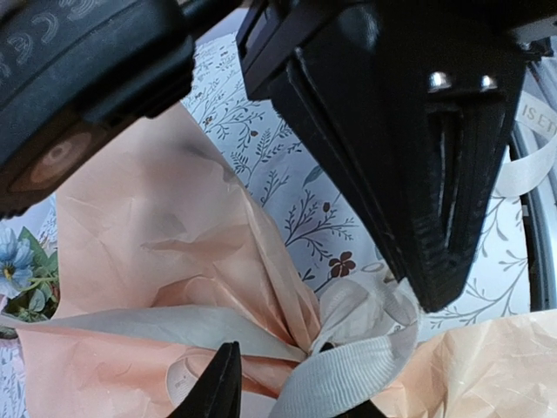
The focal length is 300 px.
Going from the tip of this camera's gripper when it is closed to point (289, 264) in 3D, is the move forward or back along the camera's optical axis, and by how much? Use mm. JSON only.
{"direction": "forward", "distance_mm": 34}

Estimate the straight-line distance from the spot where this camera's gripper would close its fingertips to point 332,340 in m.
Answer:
0.021

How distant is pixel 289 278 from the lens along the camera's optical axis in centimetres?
12.6

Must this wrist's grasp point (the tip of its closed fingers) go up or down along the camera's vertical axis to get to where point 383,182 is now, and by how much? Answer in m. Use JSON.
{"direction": "up", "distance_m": 0.057}

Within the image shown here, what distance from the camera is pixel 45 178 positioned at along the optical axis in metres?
0.047

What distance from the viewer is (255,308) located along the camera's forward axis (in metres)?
0.140

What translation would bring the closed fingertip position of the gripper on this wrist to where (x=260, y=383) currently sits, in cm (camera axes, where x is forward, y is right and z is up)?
(1.2, -0.6, -2.1)

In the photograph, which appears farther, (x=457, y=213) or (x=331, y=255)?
(x=331, y=255)

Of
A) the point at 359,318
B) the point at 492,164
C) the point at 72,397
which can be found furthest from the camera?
the point at 72,397

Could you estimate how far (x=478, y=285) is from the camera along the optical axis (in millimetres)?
139

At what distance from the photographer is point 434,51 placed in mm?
43

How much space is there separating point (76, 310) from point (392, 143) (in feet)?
0.731

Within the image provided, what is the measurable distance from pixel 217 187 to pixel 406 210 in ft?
0.290

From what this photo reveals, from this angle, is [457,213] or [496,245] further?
[496,245]

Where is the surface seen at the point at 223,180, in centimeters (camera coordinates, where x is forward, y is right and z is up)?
(12.8, -2.3, 1.1)

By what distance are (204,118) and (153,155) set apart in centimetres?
25.5

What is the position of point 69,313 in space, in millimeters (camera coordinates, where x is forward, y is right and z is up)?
(171, -151, -80)

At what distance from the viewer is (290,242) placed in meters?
0.212

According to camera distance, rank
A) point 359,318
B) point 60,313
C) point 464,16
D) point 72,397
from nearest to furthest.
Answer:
point 464,16, point 359,318, point 72,397, point 60,313

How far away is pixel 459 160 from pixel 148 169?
5.18 inches

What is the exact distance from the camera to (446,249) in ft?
0.223

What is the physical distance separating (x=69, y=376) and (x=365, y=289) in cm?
18.6

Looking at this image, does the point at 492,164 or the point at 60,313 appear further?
the point at 60,313

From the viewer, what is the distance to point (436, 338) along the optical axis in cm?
9.6

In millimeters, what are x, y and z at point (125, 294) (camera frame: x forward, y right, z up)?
(158, -90, -54)

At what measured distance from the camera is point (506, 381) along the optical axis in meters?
0.079

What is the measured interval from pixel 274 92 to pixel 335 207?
0.146 meters
